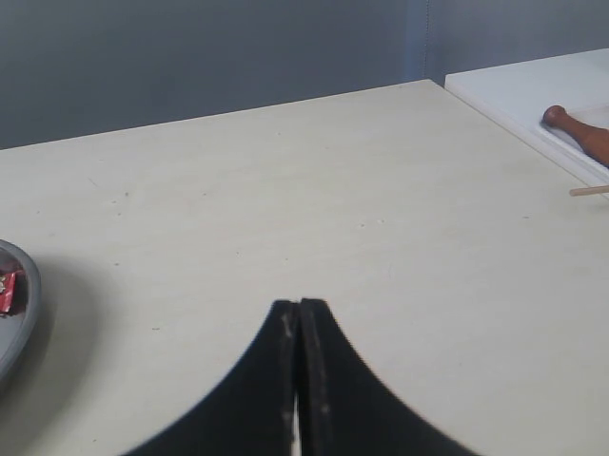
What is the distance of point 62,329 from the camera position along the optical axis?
0.35 metres

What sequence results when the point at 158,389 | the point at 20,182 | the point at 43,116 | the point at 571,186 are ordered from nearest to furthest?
the point at 158,389
the point at 571,186
the point at 20,182
the point at 43,116

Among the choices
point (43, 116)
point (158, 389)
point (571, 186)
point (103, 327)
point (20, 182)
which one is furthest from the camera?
point (43, 116)

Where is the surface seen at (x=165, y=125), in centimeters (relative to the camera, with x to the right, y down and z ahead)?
(-19.0, -11.3, 64.7)

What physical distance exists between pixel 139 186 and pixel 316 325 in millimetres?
458

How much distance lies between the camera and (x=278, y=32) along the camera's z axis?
81.2 centimetres

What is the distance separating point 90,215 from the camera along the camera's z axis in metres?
0.48

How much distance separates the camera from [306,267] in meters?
0.39

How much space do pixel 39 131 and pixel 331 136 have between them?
514mm

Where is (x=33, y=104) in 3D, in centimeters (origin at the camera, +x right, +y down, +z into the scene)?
(-43.1, -16.7, 75.9)

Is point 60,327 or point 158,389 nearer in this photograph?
point 158,389

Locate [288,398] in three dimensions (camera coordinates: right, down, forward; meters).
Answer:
(-0.002, 0.030, 0.075)

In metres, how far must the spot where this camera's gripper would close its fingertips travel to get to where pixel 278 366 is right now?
0.04

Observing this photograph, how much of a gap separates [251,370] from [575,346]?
30.2 centimetres

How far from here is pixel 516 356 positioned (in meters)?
0.31

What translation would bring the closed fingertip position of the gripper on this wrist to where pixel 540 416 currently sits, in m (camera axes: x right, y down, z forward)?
(0.137, 0.088, 0.153)

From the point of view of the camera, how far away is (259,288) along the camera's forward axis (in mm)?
374

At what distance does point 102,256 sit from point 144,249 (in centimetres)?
3.6

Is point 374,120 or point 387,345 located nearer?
point 387,345

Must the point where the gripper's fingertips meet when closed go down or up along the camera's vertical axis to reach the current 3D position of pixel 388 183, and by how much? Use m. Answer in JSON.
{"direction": "up", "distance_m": 0.057}

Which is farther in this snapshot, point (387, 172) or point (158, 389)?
point (387, 172)

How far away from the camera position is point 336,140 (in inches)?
22.65

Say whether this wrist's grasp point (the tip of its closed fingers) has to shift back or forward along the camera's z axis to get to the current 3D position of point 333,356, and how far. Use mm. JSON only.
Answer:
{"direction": "back", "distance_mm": 33}

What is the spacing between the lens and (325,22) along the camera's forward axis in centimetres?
82.8

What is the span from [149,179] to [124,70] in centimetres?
33.0

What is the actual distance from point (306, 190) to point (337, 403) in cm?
41.8

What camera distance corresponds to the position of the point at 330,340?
0.307 feet
